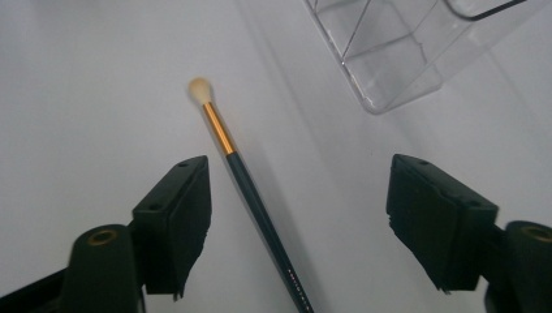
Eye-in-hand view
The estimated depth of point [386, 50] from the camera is 14.3 cm.
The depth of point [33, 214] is 16.0 cm.
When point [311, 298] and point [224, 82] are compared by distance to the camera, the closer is point [311, 298].
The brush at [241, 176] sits 16.5 cm from the camera.
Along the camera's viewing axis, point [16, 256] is 15.4 cm out.
